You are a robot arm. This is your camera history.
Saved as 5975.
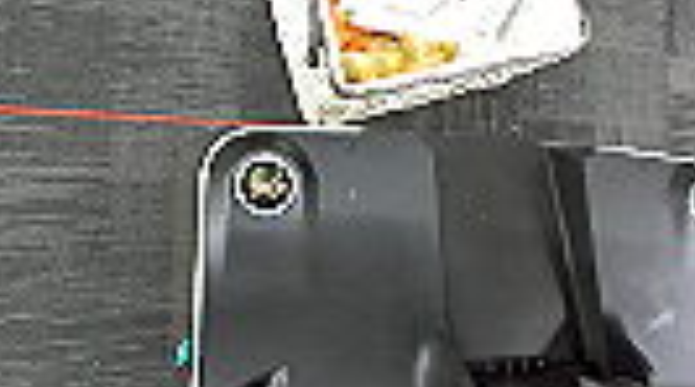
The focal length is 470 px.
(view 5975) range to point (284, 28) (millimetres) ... 671
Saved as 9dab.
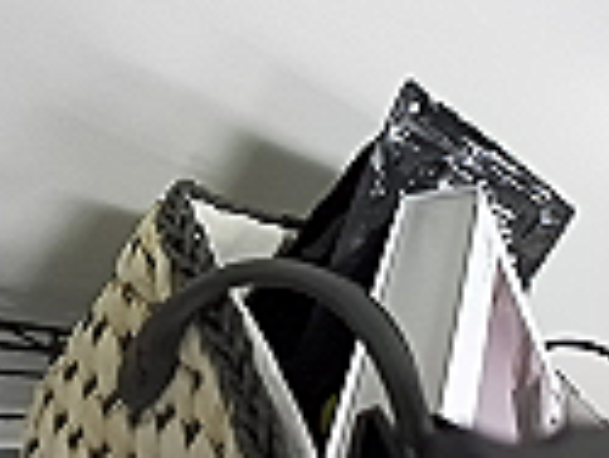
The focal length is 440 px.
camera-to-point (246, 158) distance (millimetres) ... 343
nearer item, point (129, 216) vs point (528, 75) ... point (129, 216)
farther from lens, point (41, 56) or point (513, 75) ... point (513, 75)
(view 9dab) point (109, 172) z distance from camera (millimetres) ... 309
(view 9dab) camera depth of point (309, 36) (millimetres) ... 304
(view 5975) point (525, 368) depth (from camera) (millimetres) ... 485
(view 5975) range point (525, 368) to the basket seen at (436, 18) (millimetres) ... 456
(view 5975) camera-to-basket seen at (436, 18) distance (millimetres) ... 644
